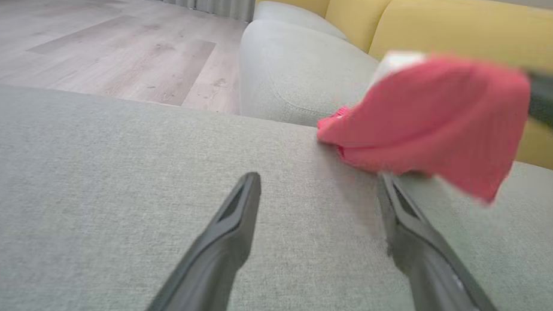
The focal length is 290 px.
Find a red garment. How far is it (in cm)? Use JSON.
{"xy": [434, 124], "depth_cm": 19.1}
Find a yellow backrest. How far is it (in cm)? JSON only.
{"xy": [552, 42], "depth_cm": 66.1}
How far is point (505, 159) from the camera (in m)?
0.170
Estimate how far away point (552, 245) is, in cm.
30.0
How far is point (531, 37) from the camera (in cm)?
71.1
